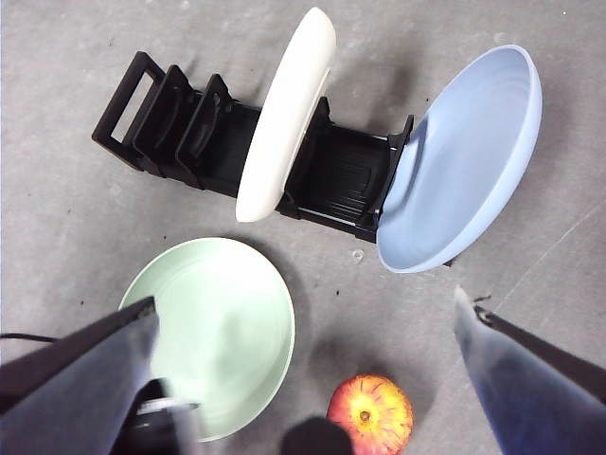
(1) Kindly provide the distance between the apple at pixel [369, 407] and the green plate at pixel [223, 305]. I need it in meters. Digits only.
Solution: 0.19
(2) How wide is the green plate, so I know how far to open the claw? I need it in meters. Digits only.
Solution: 0.17
(3) Which is closer to where the photo was taken from, the apple or the green plate?
Solution: apple
